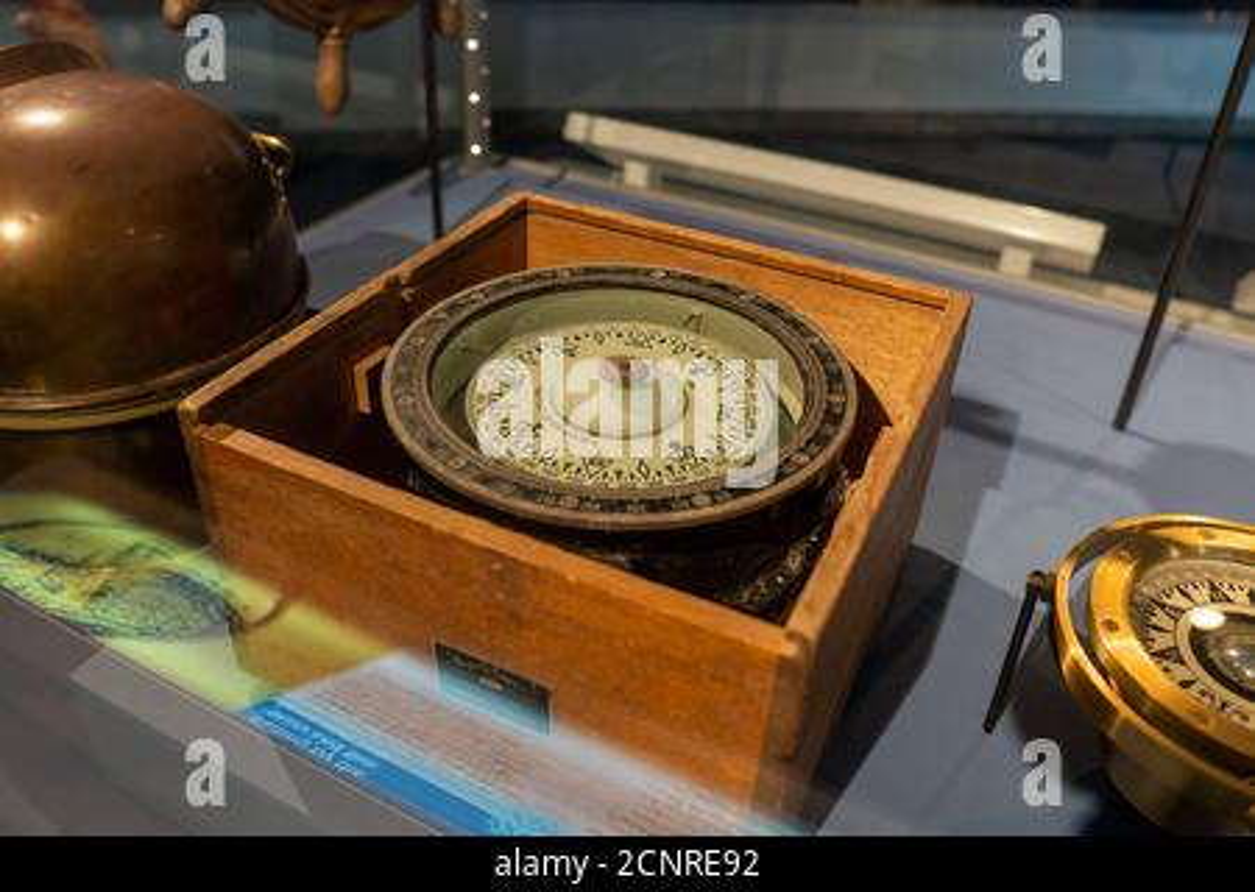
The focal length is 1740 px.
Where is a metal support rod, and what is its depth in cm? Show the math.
Pixel: (1016, 645)
Endpoints: (985, 731), (1041, 572)
Apparent size = √((1041 - 985)² + (731 - 572)²) = 169 px
Physical size ≈ 8.6 cm
Distance = focal length · physical size / apparent size = 1740 · 8.6 / 169 = 88.5 cm
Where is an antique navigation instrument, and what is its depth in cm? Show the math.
Pixel: (634, 422)
Endpoints: (389, 360), (840, 478)
Apparent size = √((840 - 389)² + (478 - 360)²) = 466 px
Physical size ≈ 24.9 cm
Distance = focal length · physical size / apparent size = 1740 · 24.9 / 466 = 93.0 cm
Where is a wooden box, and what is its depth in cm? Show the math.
Pixel: (550, 597)
Endpoints: (193, 464), (902, 553)
Apparent size = √((902 - 193)² + (553 - 464)²) = 715 px
Physical size ≈ 35.5 cm
Distance = focal length · physical size / apparent size = 1740 · 35.5 / 715 = 86.4 cm
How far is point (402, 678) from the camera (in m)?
0.927
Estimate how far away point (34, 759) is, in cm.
95.3
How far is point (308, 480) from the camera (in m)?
0.848
